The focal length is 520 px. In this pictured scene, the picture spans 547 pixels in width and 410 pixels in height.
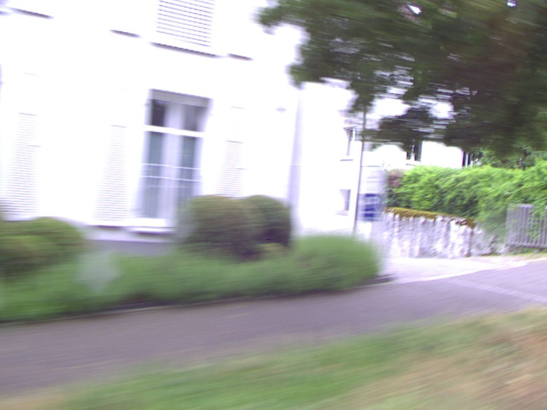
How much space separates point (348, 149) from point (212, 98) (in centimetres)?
1437

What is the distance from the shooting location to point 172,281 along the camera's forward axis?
6.07 meters

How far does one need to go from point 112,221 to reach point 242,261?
2.65 m

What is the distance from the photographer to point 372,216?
8.59m

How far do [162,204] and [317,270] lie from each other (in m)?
3.26

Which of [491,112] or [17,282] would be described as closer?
[17,282]

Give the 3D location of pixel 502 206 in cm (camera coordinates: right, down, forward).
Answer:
(653, 4, 1529)

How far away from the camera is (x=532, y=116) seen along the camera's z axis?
284 inches

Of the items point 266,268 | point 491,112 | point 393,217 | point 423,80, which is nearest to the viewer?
point 491,112

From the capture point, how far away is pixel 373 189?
8.61m

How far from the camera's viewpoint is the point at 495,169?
15.9m

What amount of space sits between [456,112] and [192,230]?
3.60 meters

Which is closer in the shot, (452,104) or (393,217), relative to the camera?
(452,104)

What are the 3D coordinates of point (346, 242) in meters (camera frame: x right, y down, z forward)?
(1.10, 0.55, 8.02)

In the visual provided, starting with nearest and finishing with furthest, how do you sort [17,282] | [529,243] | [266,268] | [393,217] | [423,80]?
[17,282] < [266,268] < [423,80] < [529,243] < [393,217]

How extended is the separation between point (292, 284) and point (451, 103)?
2991mm

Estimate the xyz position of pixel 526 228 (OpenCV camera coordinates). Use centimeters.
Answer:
(676, 59, 1437)

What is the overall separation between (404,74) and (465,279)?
142 inches

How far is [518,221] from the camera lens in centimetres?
1468

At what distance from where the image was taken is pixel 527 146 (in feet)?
24.3

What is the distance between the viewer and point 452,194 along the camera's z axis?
1737 centimetres

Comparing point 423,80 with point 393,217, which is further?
point 393,217

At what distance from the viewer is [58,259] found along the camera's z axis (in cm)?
611
